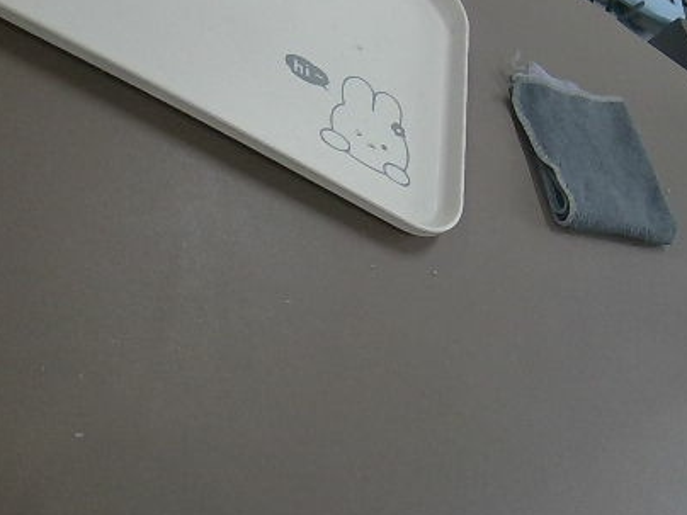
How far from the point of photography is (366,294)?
15.38 inches

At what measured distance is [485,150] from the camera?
1.671 feet

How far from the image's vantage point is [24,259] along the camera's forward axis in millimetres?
294

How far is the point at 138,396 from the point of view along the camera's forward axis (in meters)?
0.295

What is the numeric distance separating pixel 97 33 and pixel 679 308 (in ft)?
1.366

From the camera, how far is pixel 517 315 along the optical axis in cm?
45.1

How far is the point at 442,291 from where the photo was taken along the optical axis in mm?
424

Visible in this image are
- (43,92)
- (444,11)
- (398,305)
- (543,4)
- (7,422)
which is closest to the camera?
(7,422)

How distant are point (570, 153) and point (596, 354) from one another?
14.4 cm

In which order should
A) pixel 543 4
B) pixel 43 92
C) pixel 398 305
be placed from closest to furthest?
pixel 43 92 < pixel 398 305 < pixel 543 4

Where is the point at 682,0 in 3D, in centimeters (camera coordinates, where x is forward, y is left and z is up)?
(107.2, -43.5, 32.9)

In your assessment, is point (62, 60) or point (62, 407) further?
point (62, 60)

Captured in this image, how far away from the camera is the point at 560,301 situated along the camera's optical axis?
1.577ft

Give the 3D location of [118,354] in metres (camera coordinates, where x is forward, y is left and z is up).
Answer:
(0.298, 0.087, -0.037)

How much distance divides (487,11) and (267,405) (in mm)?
381

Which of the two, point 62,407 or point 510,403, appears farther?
point 510,403

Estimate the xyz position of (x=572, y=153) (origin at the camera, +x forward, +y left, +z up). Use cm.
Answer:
(54.8, -15.3, 6.9)

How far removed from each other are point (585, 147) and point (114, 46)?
1.099 feet

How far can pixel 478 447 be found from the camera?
1.268ft

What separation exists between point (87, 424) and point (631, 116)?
1.699 feet

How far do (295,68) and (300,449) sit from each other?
0.697 feet

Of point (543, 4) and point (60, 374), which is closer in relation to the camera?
point (60, 374)

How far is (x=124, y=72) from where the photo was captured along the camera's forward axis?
352 mm
